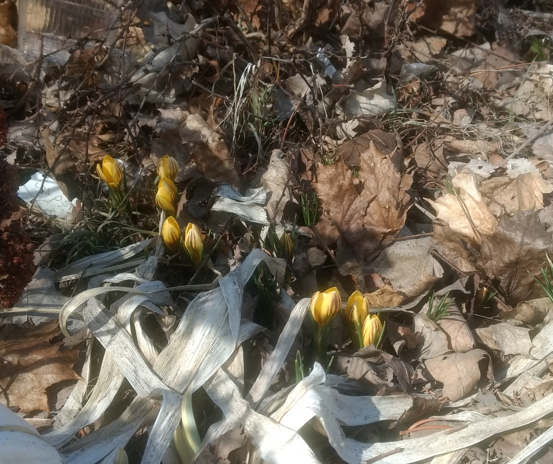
will need to grip the yellow crocus bud at 194,243, how wide is it
Roughly 1.9 cm
will need to grip the dark dried leaf at 367,205, how wide is it
Roughly 10.3 cm
How far is the dark dried leaf at 367,205 from where the picture was taken?
Roughly 64.4 cm
The yellow crocus bud at 194,243 — how long is it?
Roughly 4.2 cm
Say how far the bleached white leaf blade at 278,352 is from the yellow crocus bud at 194,243.
Roughly 14.3 cm
